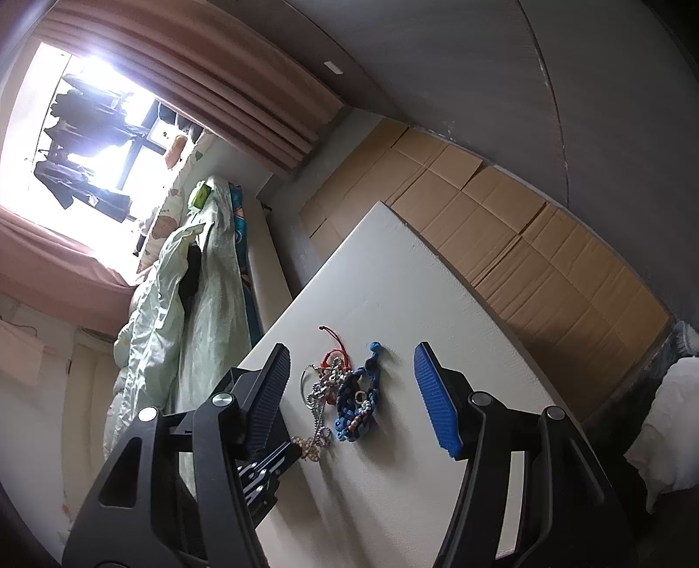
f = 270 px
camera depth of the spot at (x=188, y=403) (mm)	554
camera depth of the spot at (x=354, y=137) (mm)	1301
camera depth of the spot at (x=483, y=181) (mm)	712
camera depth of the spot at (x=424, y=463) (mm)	176
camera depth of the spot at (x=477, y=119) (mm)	556
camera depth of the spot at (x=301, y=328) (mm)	336
